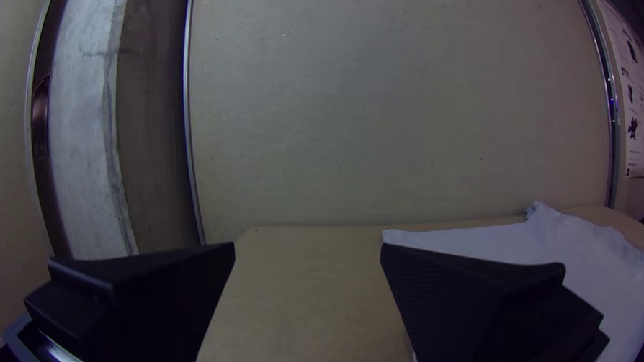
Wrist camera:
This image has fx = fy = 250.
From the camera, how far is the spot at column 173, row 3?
The spot at column 173, row 3 has a depth from the camera of 49.4 cm.

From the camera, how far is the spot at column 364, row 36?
The spot at column 364, row 36 has a depth from the camera of 50.7 cm.

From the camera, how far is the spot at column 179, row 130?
The spot at column 179, row 130 has a depth from the camera of 61.2 cm.

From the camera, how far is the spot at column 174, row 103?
The spot at column 174, row 103 has a depth from the camera of 58.2 cm.

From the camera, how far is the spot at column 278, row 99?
The spot at column 278, row 99 has a depth from the camera of 55.2 cm.

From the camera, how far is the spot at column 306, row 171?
The spot at column 306, row 171 has a depth from the camera of 57.9 cm.

